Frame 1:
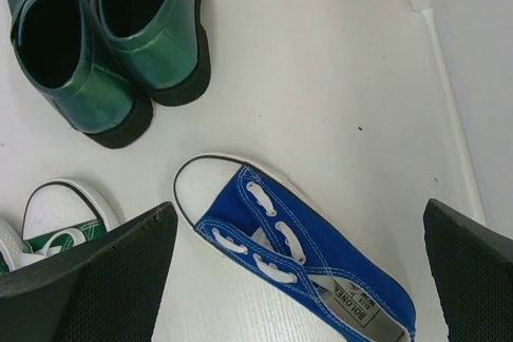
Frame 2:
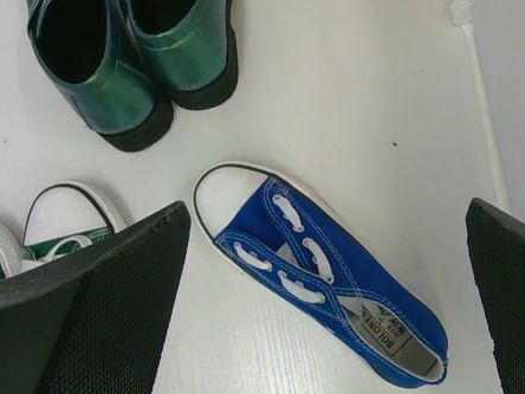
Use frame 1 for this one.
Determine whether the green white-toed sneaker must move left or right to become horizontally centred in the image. Right.
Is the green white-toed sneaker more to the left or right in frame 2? Left.
